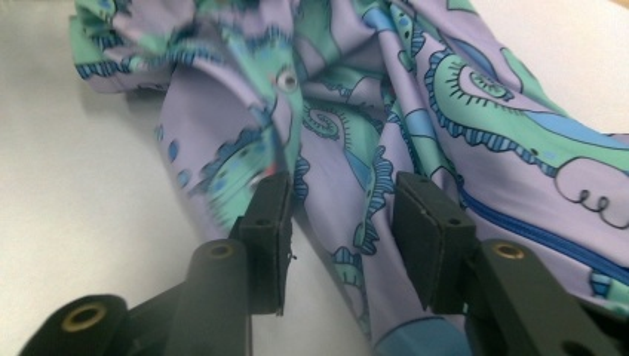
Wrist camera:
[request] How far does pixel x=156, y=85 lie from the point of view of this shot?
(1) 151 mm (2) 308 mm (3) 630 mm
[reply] 1
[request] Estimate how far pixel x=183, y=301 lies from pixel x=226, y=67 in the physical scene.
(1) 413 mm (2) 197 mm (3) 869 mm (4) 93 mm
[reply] 4
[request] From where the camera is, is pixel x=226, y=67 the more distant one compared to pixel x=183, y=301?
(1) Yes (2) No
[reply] 1
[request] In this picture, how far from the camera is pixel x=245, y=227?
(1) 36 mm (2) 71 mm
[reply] 2
